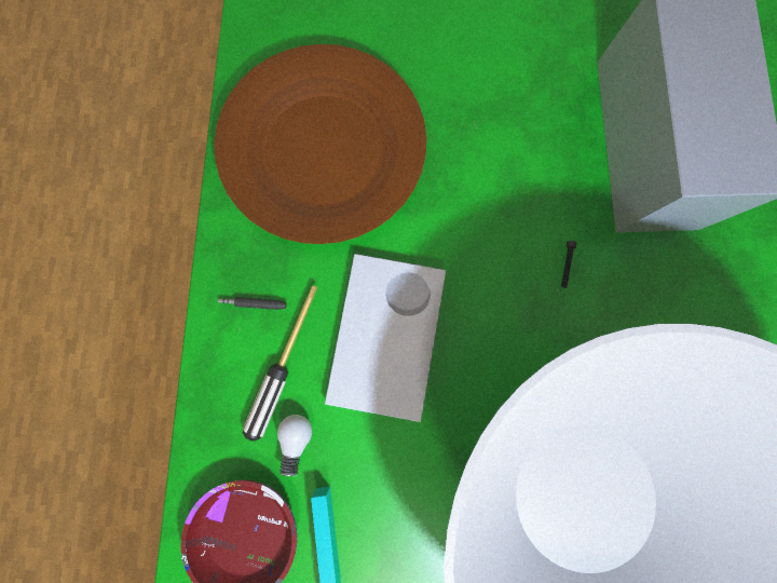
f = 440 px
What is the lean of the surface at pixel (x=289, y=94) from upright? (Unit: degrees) 65
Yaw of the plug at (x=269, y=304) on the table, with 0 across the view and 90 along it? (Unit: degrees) 4
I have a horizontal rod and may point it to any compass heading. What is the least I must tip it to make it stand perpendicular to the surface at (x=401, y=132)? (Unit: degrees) 66
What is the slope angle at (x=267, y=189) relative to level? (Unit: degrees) 25
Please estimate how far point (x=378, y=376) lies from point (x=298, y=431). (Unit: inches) 2.8
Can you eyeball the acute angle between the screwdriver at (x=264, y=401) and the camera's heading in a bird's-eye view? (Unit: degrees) 21
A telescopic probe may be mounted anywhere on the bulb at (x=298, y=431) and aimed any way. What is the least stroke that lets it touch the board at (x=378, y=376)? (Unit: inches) 0.7
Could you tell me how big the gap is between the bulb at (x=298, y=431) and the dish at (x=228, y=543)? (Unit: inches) 0.4
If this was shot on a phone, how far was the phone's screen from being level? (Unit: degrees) 8
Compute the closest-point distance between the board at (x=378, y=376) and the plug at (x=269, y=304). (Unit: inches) 1.8
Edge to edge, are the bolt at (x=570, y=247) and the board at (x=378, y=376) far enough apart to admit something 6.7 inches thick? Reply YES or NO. NO
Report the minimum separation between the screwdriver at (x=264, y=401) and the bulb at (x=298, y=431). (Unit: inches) 0.4
